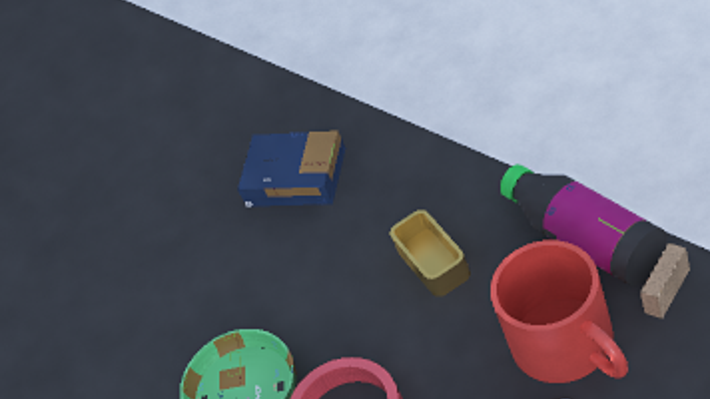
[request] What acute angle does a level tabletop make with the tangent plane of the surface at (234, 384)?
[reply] 0°
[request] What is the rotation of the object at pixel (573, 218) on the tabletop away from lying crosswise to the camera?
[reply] 46°
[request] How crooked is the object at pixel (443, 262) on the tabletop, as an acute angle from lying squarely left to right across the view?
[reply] 59°
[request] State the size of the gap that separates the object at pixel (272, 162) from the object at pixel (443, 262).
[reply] 86 mm
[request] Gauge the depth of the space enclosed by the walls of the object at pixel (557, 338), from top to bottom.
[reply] 75 mm
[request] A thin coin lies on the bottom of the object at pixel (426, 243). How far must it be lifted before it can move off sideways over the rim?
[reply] 23 mm
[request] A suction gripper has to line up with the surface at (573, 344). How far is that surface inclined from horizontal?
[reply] 89°
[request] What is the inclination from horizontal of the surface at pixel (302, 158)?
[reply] 0°
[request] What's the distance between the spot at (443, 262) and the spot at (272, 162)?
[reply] 200 mm
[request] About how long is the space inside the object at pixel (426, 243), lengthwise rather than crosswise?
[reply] 65 mm
